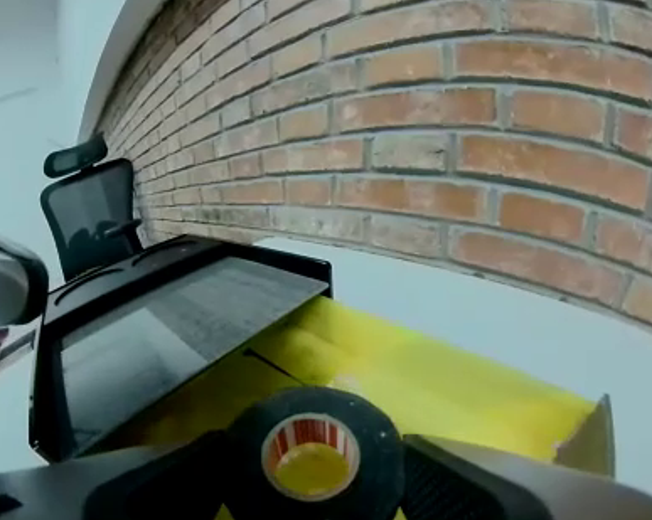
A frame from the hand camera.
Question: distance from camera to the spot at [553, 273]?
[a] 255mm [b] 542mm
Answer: a

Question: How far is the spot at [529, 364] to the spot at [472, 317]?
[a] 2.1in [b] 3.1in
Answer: b

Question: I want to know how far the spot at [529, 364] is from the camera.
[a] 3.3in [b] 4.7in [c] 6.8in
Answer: c

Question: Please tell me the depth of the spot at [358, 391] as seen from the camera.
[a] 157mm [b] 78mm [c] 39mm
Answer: a

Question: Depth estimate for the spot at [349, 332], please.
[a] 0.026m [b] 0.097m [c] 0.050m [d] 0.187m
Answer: d

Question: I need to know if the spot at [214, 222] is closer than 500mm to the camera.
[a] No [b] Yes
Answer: a

